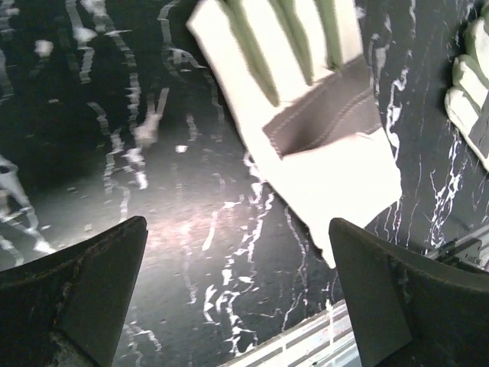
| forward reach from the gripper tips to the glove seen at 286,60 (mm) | 123 |
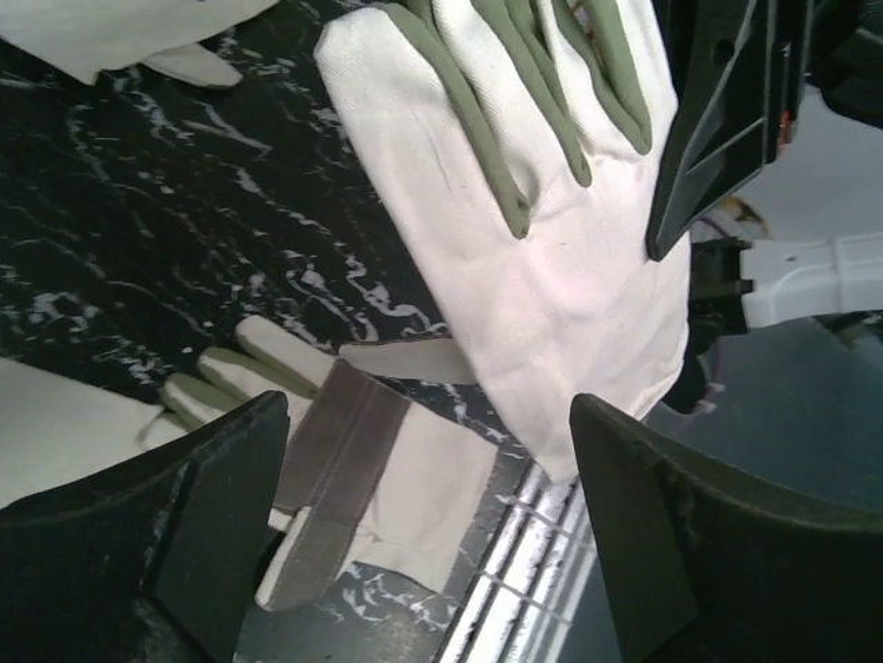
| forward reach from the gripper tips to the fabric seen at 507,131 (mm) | 74 |
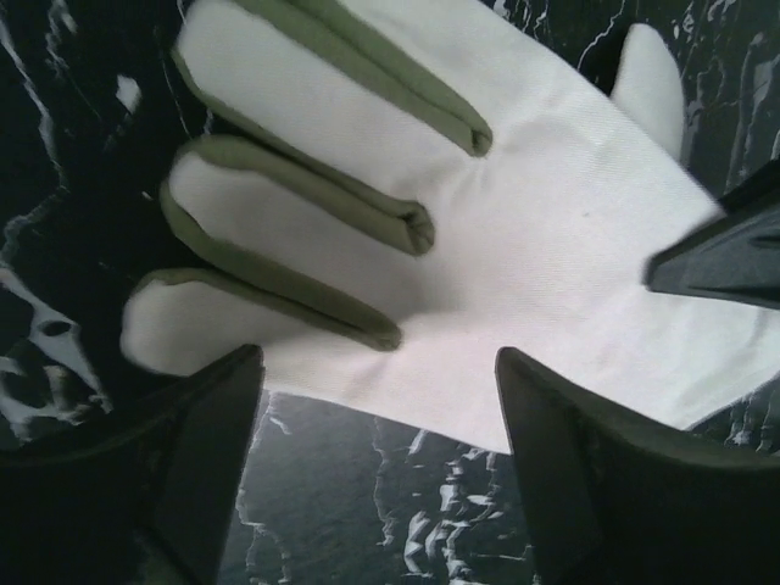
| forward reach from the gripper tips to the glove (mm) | 44 |
